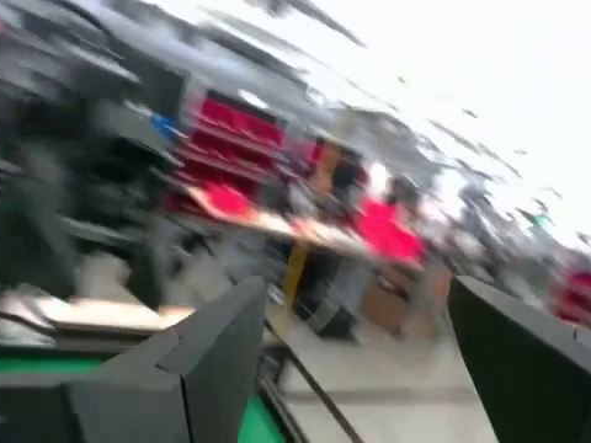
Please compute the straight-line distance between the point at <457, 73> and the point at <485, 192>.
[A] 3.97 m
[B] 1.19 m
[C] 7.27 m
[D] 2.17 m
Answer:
[B]
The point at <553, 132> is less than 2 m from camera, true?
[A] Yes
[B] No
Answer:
[B]
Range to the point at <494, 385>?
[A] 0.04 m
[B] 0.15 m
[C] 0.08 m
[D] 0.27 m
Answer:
[C]
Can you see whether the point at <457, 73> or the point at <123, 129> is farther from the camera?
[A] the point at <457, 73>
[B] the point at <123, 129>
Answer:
[A]
